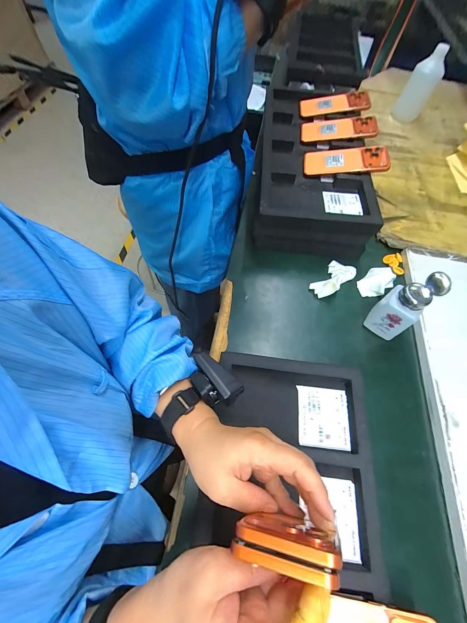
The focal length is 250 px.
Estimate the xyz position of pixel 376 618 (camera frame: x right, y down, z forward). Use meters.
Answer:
(0.146, 0.314, 0.251)

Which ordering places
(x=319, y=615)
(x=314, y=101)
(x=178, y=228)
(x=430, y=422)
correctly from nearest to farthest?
(x=319, y=615) → (x=430, y=422) → (x=178, y=228) → (x=314, y=101)

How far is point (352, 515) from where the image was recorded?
1.039 ft

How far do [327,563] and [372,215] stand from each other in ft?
1.60

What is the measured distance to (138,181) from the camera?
431 mm

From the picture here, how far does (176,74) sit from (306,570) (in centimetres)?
40.0

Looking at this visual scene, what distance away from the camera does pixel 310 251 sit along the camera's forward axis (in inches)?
20.45

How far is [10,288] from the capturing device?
19.2 centimetres

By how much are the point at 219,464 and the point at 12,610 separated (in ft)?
0.55

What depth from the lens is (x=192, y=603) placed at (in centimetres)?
17.6

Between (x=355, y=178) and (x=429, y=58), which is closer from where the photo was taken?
(x=355, y=178)

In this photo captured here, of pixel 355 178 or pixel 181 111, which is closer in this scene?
pixel 181 111

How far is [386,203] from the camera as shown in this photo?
1.996ft

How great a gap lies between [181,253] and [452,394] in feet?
1.77

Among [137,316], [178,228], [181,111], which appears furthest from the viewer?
[178,228]

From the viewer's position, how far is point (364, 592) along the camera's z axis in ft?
0.87

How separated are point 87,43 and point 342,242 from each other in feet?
1.45

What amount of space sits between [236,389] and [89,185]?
1.88 m

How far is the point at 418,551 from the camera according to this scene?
0.997 feet

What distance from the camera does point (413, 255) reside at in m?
0.53

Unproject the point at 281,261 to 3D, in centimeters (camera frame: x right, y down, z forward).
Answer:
(9.6, -10.2, 51.6)

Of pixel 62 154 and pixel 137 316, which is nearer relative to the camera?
pixel 137 316

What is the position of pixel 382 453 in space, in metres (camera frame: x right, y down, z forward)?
(0.209, 0.201, 0.351)
